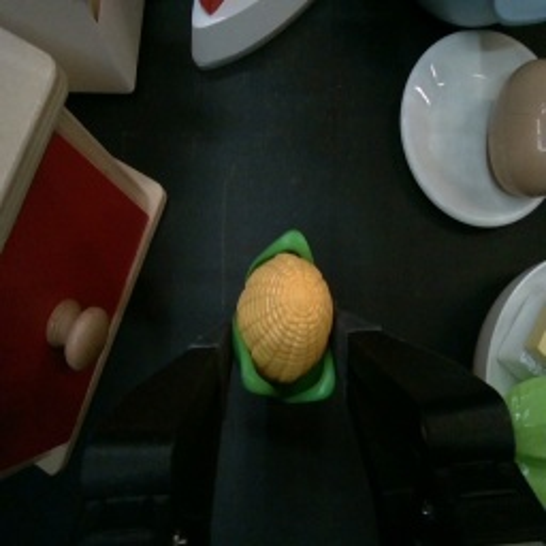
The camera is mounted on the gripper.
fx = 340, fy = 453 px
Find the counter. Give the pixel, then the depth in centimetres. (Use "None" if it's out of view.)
<320, 161>, 20.8 cm
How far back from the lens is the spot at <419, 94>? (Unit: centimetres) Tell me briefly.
Looks like 20.1 cm.
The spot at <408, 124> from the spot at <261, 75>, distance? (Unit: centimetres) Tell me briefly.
~9.5 cm
